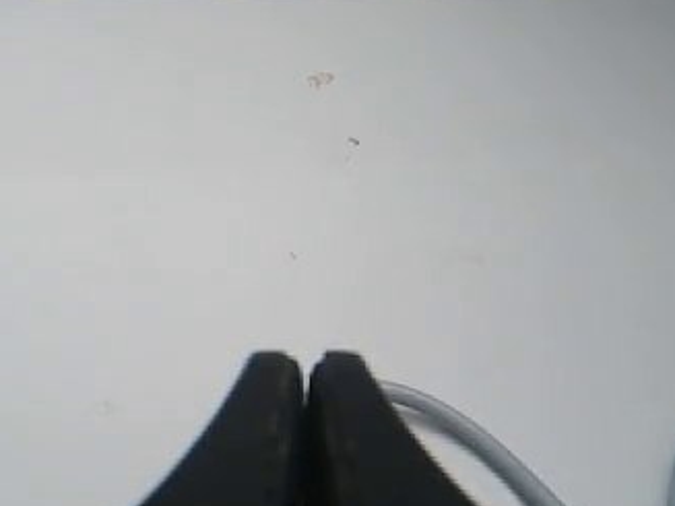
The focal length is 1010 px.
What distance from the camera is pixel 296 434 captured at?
0.098 meters

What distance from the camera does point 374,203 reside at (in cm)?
47.3

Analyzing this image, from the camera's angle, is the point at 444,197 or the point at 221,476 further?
the point at 444,197

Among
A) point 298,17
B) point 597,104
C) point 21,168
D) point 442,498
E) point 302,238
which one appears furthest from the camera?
point 298,17

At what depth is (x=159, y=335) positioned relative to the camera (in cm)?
39.5

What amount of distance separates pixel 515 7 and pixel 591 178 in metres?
0.207

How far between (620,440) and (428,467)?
0.288 m

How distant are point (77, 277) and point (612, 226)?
23.7cm

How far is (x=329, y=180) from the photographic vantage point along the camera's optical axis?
0.488 meters

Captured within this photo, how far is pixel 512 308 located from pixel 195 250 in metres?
0.136

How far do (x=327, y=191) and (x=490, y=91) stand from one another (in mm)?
139

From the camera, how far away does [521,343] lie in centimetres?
39.9

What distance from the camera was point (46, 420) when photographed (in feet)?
1.170

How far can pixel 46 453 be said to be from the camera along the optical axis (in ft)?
1.131

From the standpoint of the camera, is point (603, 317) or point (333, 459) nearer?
point (333, 459)

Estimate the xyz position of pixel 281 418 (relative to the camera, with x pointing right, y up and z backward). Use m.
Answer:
(-0.005, -0.016, -0.098)

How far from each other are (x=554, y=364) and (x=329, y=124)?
0.648 ft

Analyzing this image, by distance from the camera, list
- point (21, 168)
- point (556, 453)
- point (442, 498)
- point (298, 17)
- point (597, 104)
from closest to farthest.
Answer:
1. point (442, 498)
2. point (556, 453)
3. point (21, 168)
4. point (597, 104)
5. point (298, 17)

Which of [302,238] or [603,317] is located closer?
[603,317]

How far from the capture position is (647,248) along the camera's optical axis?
0.453m

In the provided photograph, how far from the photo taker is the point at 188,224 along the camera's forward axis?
1.490ft

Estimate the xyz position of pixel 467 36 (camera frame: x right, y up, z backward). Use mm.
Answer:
(80, 134, -626)

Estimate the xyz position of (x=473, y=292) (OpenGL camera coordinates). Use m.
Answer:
(0.056, -0.016, -0.423)
